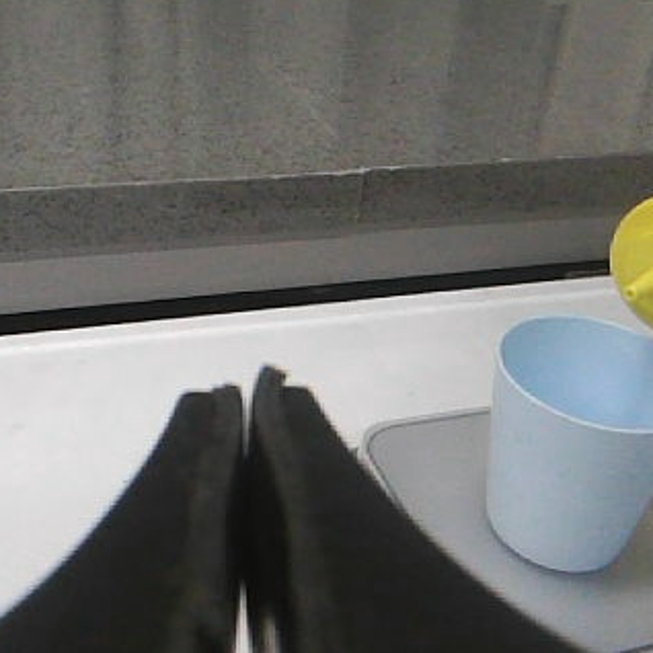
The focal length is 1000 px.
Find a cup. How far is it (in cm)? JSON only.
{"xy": [596, 405], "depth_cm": 41.1}
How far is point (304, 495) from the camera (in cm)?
9.1
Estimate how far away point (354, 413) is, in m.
0.544
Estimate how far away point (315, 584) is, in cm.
7.6
